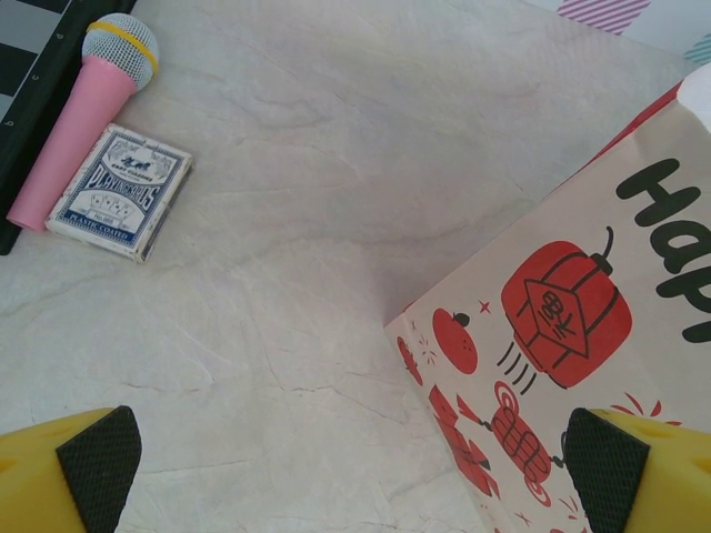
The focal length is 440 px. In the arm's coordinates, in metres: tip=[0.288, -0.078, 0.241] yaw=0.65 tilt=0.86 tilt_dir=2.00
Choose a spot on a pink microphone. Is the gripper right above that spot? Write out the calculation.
Pink microphone: at (89, 112)
Where the gripper would land: (270, 439)
Error right in the image ≈ -0.145 m
Error up in the image ≈ 0.219 m
Image right, in the arm's axes = (cos(yaw), sin(yaw)) = (cos(0.65), sin(0.65)) = (0.796, 0.605)
Image up, in the arm's axes = (-sin(yaw), cos(yaw)) = (-0.605, 0.796)
Move = error right × image right + error up × image up = -0.145 × (0.796, 0.605) + 0.219 × (-0.605, 0.796) = (-0.248, 0.087) m
Goal = tip + move = (0.288, -0.078) + (-0.248, 0.087) = (0.040, 0.009) m
Distance to move = √((-0.248)² + 0.087²) = 0.263 m
Lined up (within 0.02 m)? 0.263 ≥ 0.02, so no
